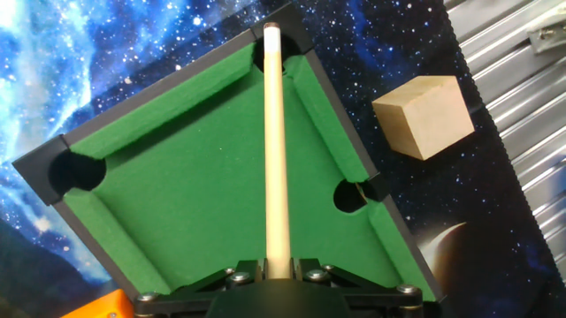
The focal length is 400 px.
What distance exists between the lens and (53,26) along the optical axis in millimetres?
329

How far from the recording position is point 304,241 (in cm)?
36.2

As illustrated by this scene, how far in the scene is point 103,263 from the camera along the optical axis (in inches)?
12.14

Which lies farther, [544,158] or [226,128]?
[544,158]

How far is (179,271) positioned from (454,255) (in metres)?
0.318

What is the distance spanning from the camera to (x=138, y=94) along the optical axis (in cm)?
29.1

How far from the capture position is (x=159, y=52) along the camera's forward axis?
1.157ft

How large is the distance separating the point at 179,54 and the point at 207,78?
0.250ft

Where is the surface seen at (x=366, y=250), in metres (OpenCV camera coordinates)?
(0.077, 0.090, 0.378)

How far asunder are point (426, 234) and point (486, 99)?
16.5 centimetres

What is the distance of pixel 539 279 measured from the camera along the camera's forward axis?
0.510 m

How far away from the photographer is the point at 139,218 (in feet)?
1.062

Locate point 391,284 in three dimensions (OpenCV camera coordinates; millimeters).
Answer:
(103, 126, 390)

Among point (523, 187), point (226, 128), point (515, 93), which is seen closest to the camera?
point (226, 128)

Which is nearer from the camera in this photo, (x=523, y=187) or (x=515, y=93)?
(x=515, y=93)

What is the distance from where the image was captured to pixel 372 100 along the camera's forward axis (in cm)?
41.0

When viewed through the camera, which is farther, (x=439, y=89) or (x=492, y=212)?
(x=492, y=212)

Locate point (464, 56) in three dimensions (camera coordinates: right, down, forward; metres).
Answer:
(0.191, -0.106, 0.429)

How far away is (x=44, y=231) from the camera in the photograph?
1.171ft

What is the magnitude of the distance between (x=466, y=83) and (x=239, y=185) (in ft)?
0.890

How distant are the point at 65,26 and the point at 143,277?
0.216m

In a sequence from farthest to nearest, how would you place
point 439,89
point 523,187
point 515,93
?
point 523,187, point 515,93, point 439,89

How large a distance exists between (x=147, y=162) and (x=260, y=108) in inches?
3.95
